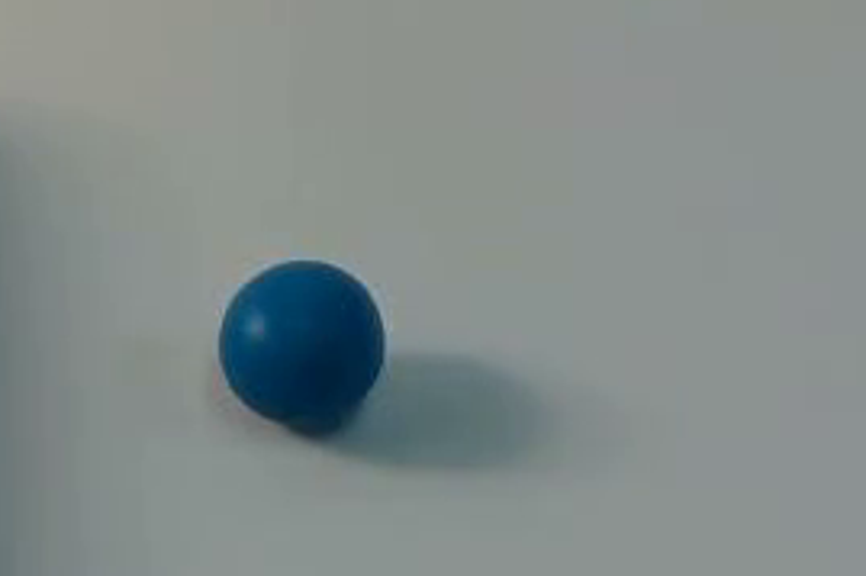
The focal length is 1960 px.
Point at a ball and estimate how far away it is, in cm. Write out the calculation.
Location: (301, 342)
Endpoints: (264, 419), (339, 269)
Apparent span = sqrt((339 - 264)^2 + (419 - 269)^2) = 168 px
Actual span: about 4.3 cm
Distance from the camera = focal length * actual span / apparent span = 1960 * 4.3 / 168 = 50.2 cm
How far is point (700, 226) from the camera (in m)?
0.589
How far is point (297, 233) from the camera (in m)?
0.583
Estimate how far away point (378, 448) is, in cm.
52.7
